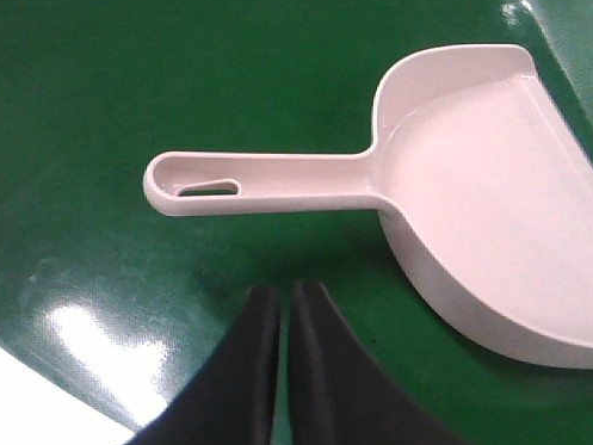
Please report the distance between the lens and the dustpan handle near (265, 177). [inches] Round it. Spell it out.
eleven inches
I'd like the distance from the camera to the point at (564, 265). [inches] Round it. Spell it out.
fourteen inches
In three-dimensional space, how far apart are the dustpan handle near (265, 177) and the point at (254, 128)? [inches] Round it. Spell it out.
five inches
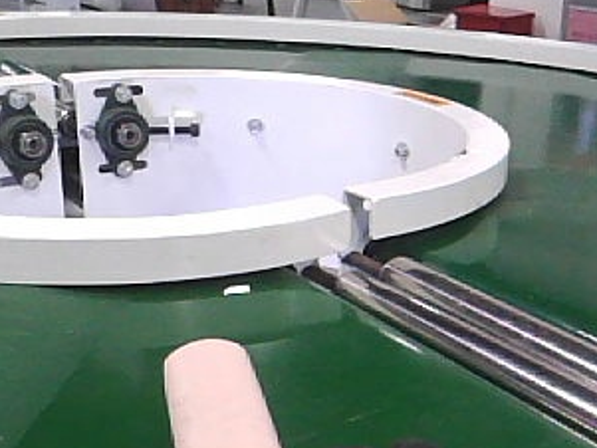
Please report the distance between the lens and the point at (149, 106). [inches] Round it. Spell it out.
forty-six inches
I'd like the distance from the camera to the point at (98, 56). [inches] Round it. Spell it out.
sixty inches
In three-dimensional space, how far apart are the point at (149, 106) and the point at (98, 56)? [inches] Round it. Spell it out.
sixteen inches
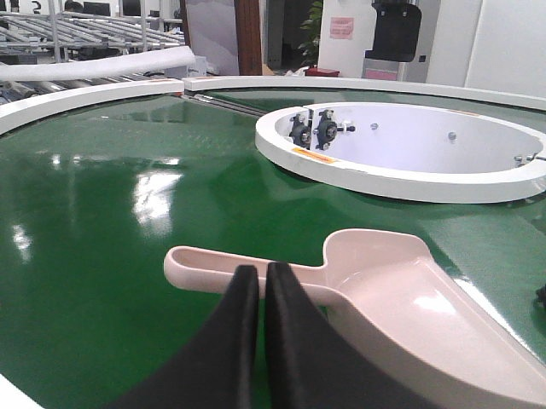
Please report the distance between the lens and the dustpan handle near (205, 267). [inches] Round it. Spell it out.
eleven inches
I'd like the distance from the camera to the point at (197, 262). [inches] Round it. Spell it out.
eleven inches
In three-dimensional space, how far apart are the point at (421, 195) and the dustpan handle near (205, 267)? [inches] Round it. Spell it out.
sixteen inches
